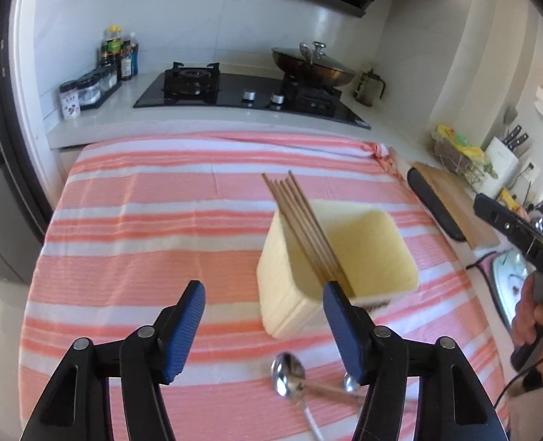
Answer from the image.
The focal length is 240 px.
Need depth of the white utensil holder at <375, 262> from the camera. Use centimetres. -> Close to 30.2 cm.
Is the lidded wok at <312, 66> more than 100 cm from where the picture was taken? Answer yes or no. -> no
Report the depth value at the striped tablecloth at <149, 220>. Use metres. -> It's about 0.353 m away.
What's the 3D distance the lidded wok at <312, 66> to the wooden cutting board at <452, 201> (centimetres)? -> The distance is about 57.5 cm.
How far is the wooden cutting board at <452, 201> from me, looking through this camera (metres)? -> That's 0.503 m.
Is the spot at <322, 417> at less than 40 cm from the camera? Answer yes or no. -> yes
